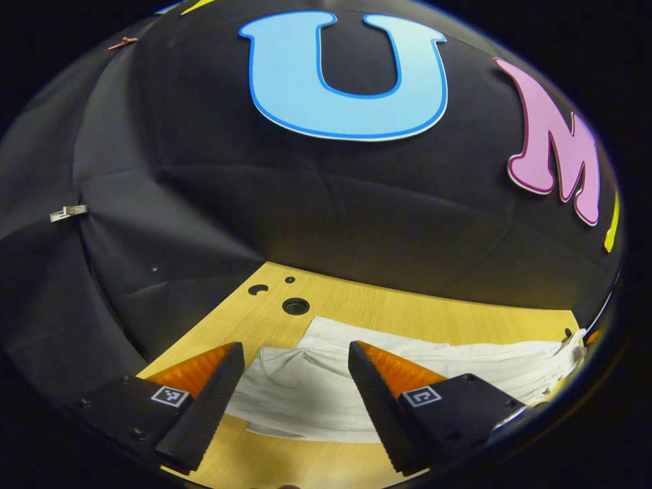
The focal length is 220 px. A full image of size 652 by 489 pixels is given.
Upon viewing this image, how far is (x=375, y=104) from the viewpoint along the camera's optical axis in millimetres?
232

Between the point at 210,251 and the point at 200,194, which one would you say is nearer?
the point at 200,194

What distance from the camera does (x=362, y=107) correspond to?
24.0cm

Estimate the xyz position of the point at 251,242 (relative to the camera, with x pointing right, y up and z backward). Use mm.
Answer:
(-178, 5, -499)

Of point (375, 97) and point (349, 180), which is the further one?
point (349, 180)

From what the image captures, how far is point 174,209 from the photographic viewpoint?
431 mm

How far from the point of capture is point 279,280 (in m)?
0.486

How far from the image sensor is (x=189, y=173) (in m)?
0.383

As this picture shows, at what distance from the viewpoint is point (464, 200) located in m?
0.289

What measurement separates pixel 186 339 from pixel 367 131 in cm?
46.5

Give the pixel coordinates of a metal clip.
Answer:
[66, 212]

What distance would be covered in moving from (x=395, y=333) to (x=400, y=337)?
0.053 ft

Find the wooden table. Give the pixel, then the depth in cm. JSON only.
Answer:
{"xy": [441, 318], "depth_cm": 39.7}

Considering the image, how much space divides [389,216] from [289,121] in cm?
23.3

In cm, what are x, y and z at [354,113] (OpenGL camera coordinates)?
(4.6, 20.4, -24.9)

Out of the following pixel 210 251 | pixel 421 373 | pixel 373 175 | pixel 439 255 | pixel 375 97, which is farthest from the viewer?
pixel 210 251

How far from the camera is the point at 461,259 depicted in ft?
1.184

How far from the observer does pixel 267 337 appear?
0.324 m

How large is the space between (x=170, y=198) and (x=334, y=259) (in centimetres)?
42.9
